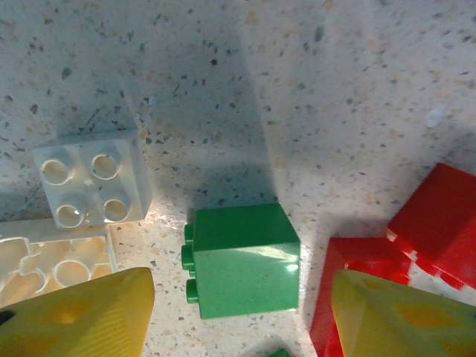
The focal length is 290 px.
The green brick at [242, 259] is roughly 4.2 cm across.
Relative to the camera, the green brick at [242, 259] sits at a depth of 10.2 cm.
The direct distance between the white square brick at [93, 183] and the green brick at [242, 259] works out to 5.8 cm.
